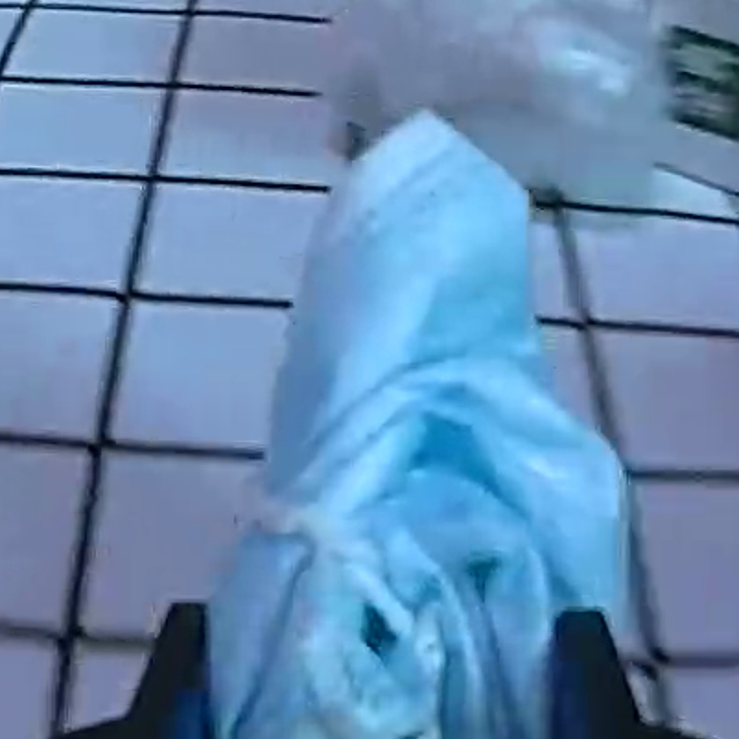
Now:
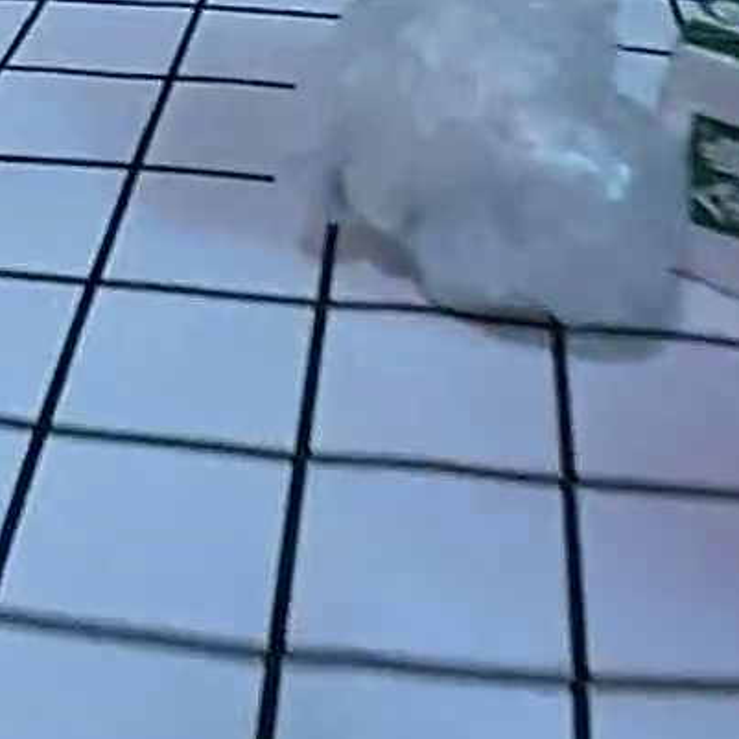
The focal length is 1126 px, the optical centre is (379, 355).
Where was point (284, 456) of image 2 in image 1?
hidden
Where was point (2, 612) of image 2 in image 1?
[118, 445]
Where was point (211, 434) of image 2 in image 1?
[280, 295]
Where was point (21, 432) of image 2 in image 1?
[109, 300]
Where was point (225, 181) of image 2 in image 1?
[258, 95]
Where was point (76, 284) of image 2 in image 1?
[137, 180]
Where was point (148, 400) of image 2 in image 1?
[222, 271]
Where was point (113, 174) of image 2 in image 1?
[152, 91]
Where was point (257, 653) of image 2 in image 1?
hidden
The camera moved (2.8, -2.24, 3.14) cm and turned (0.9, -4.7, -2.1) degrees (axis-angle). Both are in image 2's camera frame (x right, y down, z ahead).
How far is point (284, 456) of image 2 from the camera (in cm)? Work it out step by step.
Same point in image 1: hidden, so can't triangulate
Estimated depth ≈ 18.9 cm
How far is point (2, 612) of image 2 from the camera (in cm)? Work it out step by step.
Same point in image 1: (118, 445)
Lens distortion: too large to triangulate
Estimated depth ≈ 16.2 cm
